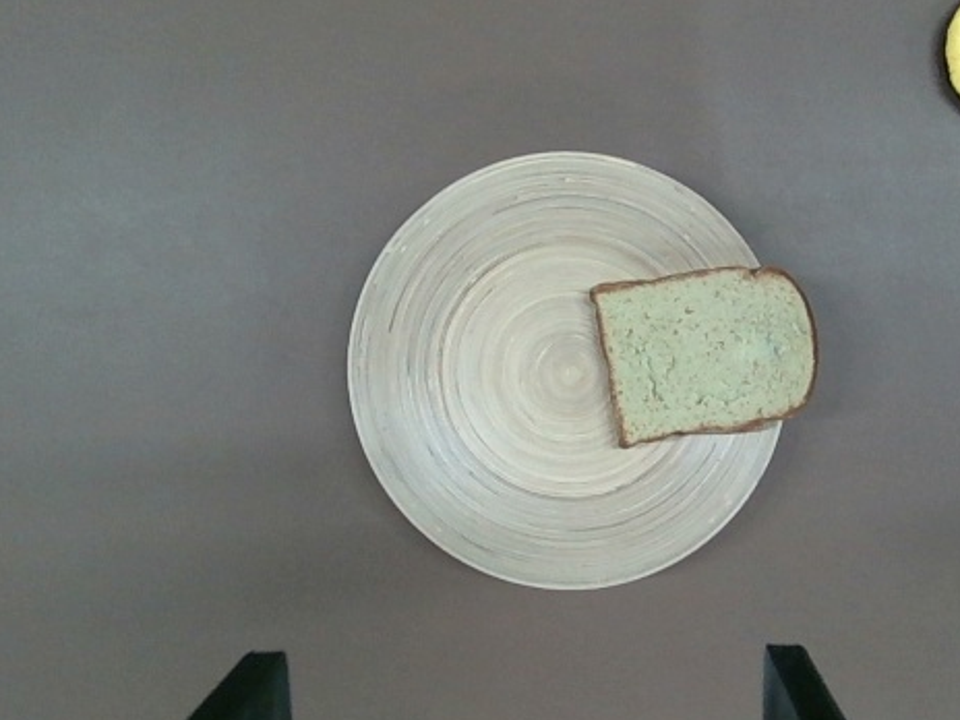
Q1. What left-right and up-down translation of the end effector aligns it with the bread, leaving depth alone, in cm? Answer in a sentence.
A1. In its own frame, the gripper should go toward the bread by 9.6 centimetres right and 3.9 centimetres up.

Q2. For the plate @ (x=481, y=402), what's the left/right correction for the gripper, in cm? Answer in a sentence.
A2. To line the gripper up with the plate, it needs to move 6.3 centimetres left.

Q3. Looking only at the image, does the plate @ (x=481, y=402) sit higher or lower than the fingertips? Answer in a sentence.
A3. In the image, the plate @ (x=481, y=402) appears higher than the fingertips.

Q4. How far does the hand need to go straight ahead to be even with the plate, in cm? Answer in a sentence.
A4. Projected onto the approach axis, the distance from the fingertips to the plate comes to 41.6 centimetres.

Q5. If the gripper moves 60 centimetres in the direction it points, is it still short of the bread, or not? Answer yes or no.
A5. no

